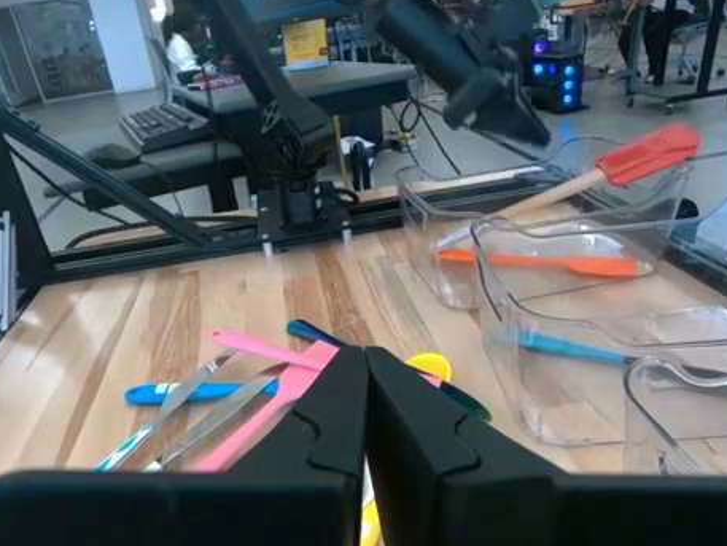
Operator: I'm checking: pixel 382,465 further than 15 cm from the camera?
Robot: No
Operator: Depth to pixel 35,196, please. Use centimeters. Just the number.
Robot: 61.4
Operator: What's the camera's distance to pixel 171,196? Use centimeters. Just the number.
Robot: 92.5
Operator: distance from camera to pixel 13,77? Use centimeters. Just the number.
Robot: 414.9
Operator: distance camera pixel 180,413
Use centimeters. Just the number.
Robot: 40.9
